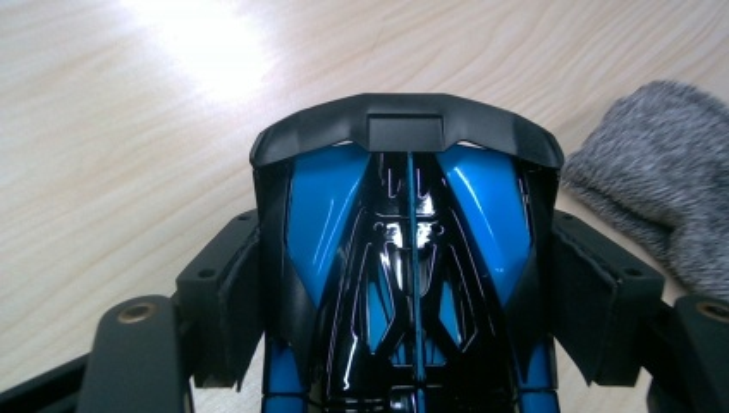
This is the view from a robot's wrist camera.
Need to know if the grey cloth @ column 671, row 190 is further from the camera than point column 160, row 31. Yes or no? No
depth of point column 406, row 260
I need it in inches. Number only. 3.0
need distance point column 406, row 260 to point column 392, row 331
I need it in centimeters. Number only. 1.5
